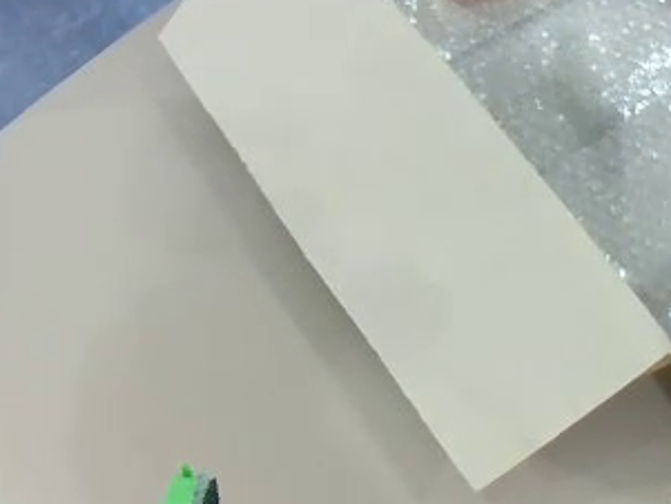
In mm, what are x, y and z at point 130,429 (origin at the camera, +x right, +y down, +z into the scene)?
(-122, 103, 459)

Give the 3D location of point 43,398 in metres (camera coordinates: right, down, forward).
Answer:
(-0.180, 0.088, 0.470)

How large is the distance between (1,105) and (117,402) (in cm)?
128.7

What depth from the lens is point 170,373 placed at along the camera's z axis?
0.465m

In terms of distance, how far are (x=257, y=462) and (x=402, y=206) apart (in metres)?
0.166

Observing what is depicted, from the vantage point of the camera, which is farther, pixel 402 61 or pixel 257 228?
pixel 257 228

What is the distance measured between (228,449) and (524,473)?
0.550 feet

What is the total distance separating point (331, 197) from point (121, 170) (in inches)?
6.14

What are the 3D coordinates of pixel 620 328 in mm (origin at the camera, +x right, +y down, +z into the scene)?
(129, 35, 351)

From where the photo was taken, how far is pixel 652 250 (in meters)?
0.448

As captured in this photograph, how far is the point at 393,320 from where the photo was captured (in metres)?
0.416

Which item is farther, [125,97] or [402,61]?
[125,97]

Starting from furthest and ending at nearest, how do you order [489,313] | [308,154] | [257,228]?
1. [257,228]
2. [308,154]
3. [489,313]

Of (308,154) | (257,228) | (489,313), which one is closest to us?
(489,313)

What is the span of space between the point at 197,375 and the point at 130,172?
0.453 ft

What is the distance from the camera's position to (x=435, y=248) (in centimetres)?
40.1

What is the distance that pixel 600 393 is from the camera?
0.358 metres

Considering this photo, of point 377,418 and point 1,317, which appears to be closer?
point 377,418

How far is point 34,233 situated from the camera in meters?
0.501

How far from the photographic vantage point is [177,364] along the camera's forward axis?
1.531ft

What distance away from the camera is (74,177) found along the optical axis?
508 millimetres

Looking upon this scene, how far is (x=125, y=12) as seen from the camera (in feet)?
5.187

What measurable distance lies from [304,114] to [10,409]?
0.255 metres
